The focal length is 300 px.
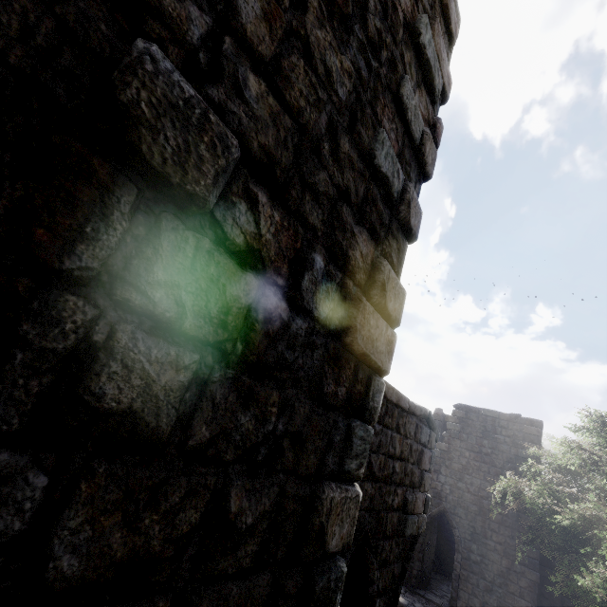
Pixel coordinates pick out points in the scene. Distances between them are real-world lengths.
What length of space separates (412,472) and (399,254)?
5238 mm

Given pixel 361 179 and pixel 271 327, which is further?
pixel 361 179

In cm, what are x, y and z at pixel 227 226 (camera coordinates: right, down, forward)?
(-32, -33, 129)

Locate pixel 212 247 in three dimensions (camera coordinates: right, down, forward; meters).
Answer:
(-0.37, -0.23, 1.23)

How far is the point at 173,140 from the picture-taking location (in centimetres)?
102

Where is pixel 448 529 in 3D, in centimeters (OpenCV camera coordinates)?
(958, 1498, 2009)

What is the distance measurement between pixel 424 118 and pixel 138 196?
3.17 meters

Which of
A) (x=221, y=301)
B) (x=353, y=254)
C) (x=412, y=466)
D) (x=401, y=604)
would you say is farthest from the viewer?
(x=401, y=604)

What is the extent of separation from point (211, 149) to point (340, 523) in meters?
2.14

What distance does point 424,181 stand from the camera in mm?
3146

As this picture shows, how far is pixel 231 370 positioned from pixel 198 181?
2.50ft

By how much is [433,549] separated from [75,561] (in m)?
22.1

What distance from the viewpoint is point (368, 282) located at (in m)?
2.24

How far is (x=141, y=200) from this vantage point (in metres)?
1.02

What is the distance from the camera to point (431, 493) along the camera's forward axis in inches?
666

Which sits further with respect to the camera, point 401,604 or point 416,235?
point 401,604

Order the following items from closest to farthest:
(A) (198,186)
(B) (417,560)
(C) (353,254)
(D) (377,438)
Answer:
(A) (198,186), (C) (353,254), (D) (377,438), (B) (417,560)

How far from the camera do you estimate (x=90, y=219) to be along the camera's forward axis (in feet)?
2.99

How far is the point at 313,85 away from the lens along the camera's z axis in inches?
67.8

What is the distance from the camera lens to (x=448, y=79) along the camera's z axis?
141 inches

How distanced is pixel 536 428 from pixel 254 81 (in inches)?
811

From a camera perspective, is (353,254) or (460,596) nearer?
(353,254)

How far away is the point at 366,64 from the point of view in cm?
219
